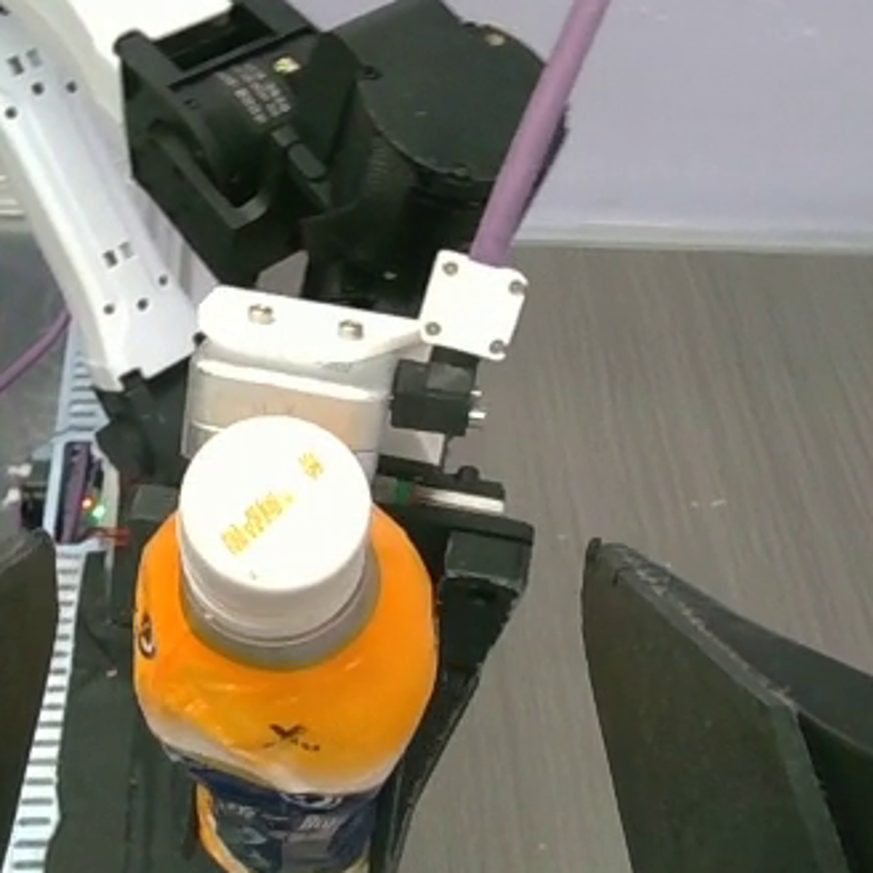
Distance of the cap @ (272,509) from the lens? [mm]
161mm
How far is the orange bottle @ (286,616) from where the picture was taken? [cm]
17cm
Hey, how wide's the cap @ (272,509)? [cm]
3cm
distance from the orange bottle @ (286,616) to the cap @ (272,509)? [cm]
2cm
